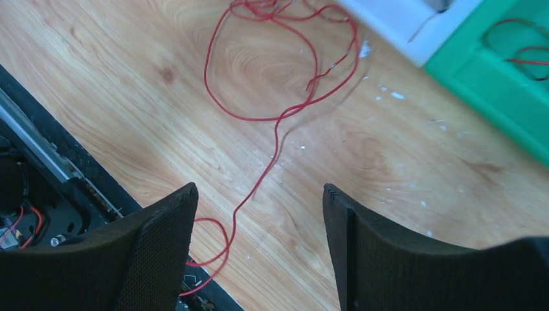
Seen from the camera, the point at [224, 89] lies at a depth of 24.1 cm.
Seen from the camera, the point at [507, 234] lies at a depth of 18.2 cm.
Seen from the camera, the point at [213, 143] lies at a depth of 24.3 cm.
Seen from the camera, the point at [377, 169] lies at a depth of 20.5 cm.
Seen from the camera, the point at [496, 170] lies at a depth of 18.4 cm.
